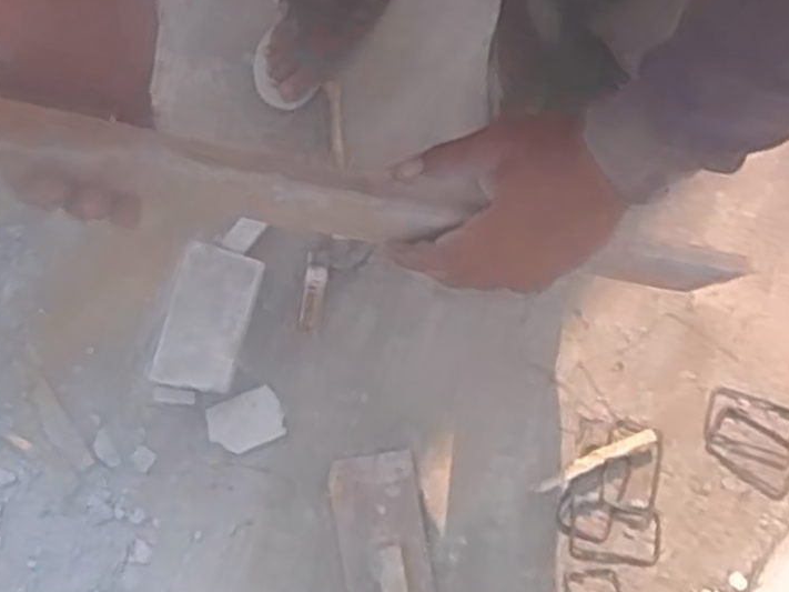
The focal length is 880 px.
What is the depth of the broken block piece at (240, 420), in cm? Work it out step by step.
Edge pixels: (208, 437), (282, 407)
Physical span ≈ 11.3 cm
Span in the image = √((282 - 208)² + (437 - 407)²) = 80 px
Distance = focal length · physical span / span in the image = 880 · 11.3 / 80 = 124.3 cm
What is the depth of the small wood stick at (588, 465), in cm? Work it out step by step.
Edge pixels: (534, 490), (656, 433)
Physical span ≈ 18.4 cm
Span in the image = √((656 - 534)² + (490 - 433)²) = 135 px
Distance = focal length · physical span / span in the image = 880 · 18.4 / 135 = 119.9 cm
